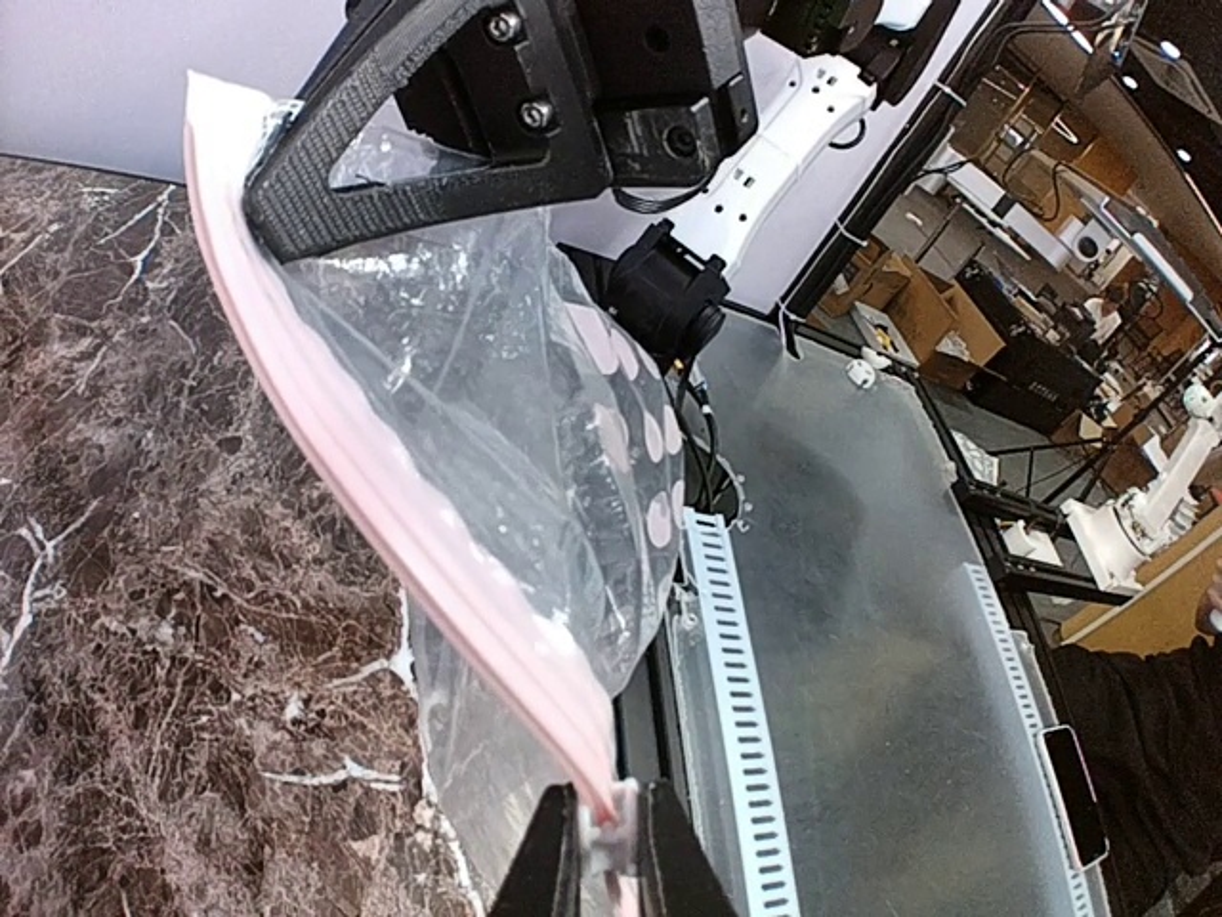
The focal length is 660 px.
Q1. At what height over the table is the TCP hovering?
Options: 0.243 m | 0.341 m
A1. 0.243 m

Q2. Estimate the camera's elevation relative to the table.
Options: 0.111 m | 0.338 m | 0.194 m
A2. 0.338 m

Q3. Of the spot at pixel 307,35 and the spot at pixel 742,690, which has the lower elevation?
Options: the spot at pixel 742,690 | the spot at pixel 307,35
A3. the spot at pixel 742,690

